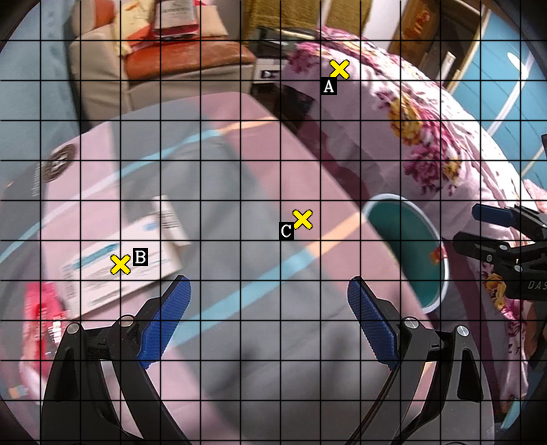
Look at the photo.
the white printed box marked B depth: 14.7 centimetres
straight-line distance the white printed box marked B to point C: 18.8 centimetres
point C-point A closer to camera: point C
